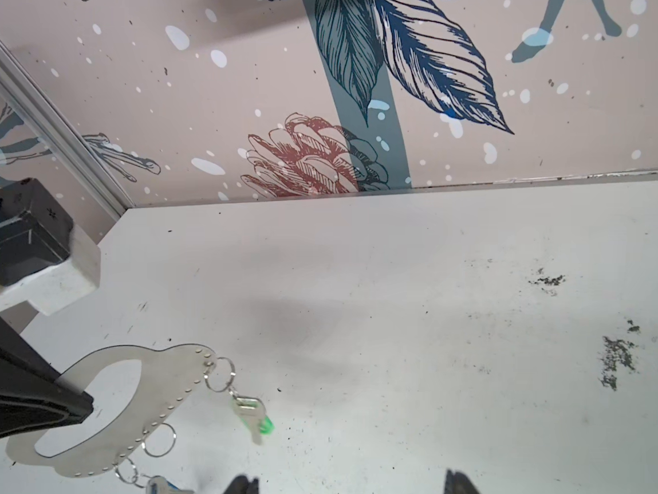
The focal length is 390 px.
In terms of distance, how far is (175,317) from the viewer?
0.543 metres

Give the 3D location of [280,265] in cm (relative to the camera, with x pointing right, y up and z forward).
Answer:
(-6.5, -2.5, 54.1)

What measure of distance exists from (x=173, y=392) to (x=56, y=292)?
116mm

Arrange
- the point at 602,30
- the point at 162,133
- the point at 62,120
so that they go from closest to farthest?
the point at 602,30 < the point at 162,133 < the point at 62,120

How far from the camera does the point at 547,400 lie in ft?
0.997

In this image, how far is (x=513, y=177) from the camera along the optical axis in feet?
1.685

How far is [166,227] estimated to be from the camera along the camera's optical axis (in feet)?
2.357

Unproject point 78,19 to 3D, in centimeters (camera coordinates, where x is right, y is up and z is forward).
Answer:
(-36.0, 30.4, 59.7)

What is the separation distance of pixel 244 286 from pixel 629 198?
47.4 centimetres

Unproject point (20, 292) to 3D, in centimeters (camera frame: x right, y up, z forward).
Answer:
(-12.9, -1.9, 16.9)

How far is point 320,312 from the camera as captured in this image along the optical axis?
0.456 meters

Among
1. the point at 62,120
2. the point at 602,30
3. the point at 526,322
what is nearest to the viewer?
the point at 526,322

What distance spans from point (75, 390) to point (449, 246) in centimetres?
37.6

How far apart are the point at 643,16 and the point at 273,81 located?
16.71 inches

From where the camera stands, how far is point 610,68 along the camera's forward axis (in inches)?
15.82

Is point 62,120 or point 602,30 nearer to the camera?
point 602,30

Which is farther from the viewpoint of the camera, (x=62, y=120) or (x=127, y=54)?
(x=62, y=120)

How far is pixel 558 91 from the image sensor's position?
435 mm

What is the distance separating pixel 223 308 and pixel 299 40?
33.8 cm

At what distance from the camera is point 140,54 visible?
0.605m

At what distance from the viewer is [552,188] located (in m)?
0.457

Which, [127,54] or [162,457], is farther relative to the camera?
[127,54]

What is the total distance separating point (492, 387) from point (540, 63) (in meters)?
0.331
